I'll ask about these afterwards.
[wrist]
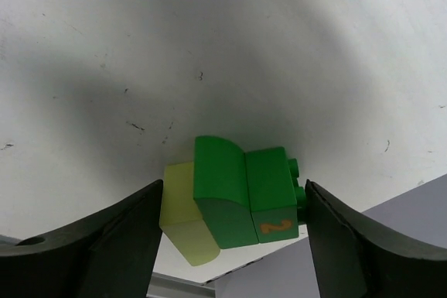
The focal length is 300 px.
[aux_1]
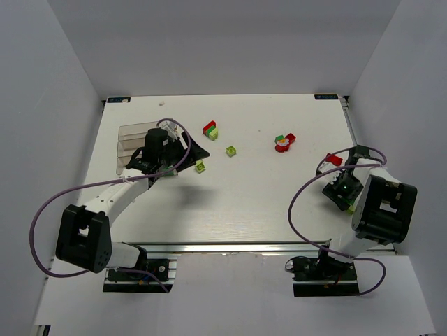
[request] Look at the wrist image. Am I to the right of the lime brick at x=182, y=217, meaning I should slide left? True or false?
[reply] True
